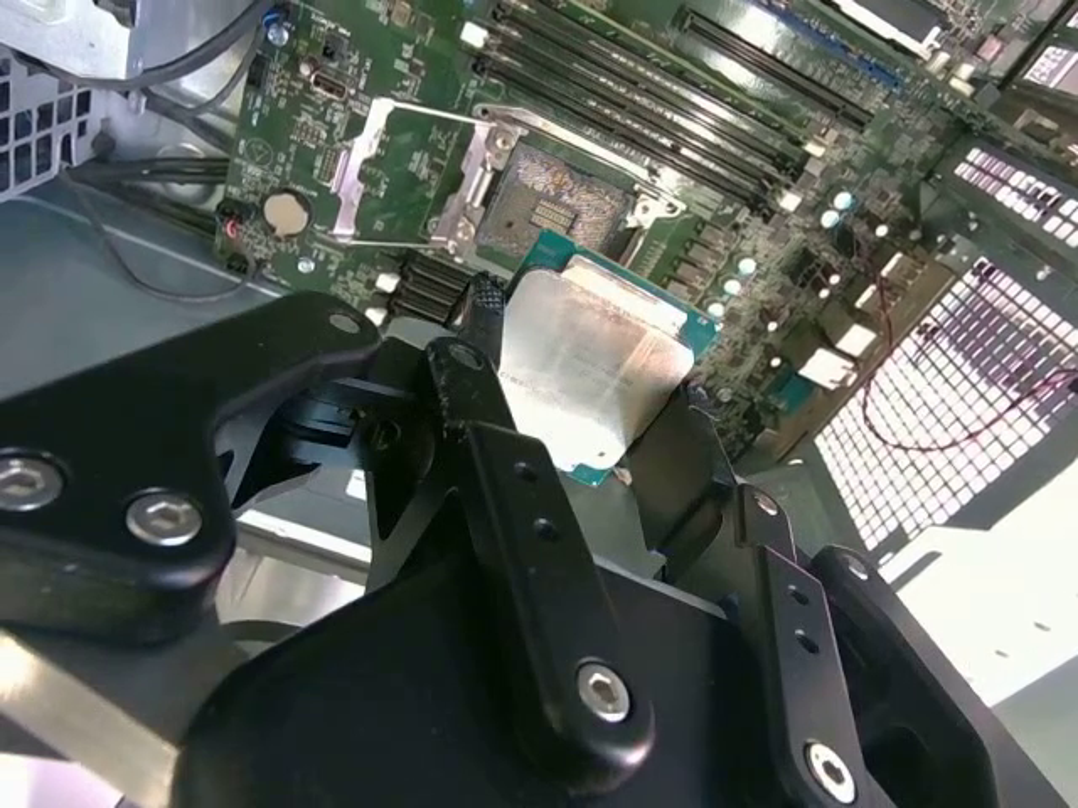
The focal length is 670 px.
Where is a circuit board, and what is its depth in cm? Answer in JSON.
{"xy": [738, 150], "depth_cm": 28.9}
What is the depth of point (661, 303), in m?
0.143
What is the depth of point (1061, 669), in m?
0.492
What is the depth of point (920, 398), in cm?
28.1
